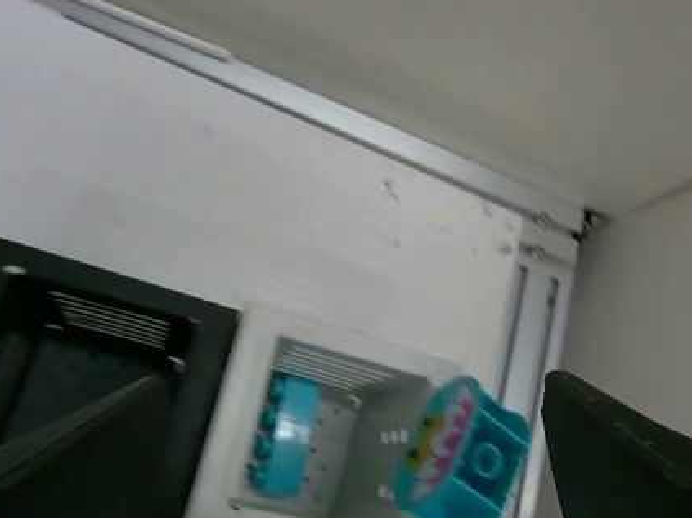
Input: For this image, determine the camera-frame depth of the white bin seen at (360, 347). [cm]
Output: 29.3 cm.
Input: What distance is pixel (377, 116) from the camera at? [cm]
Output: 50.4 cm.
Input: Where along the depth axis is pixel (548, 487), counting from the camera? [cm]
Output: 46.2 cm.
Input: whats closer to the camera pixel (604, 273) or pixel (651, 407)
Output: Pixel (651, 407).
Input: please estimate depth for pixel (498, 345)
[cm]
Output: 48.6 cm.
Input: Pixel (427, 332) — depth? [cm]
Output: 44.9 cm.
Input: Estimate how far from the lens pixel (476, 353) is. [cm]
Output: 45.5 cm.
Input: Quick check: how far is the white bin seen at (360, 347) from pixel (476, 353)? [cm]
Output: 18.6 cm.
